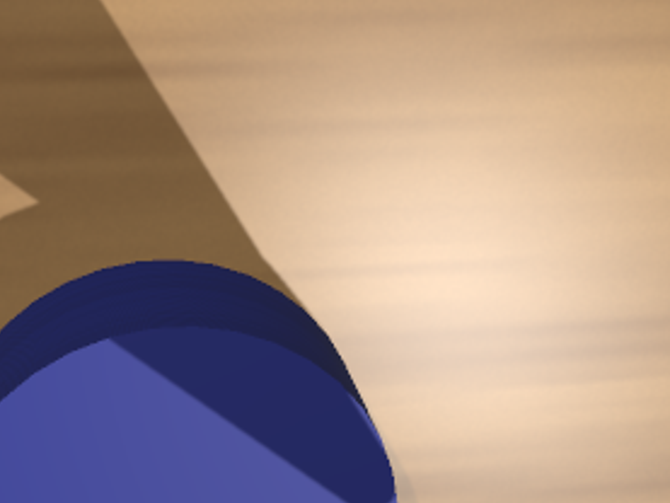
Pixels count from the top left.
### Is pixel (613, 351) or is the cylinder at (163, 499) the farther one from the camera?
Pixel (613, 351)

### how far away is pixel (613, 351) from the cylinder at (163, 499)
Round it.
7 cm

### Taking depth into account, what's the distance between pixel (347, 480) and pixel (192, 390)? Round it.
2 cm

### what is distance of pixel (347, 480) to the camera
Round it.
17 cm

### Tell me how far into the scene pixel (156, 378) sits, measured from the camera. Round it.
16 cm

### please estimate depth for pixel (192, 390)
Round it.
16 cm

